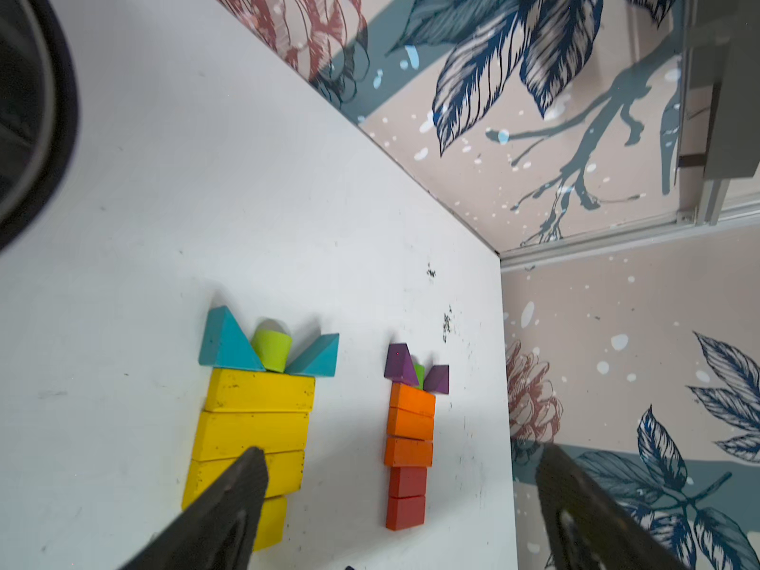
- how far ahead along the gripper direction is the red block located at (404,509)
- About 16.3 centimetres.
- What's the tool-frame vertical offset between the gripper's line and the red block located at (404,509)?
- Down 31.5 centimetres.
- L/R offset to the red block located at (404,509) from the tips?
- Right 0.4 centimetres.
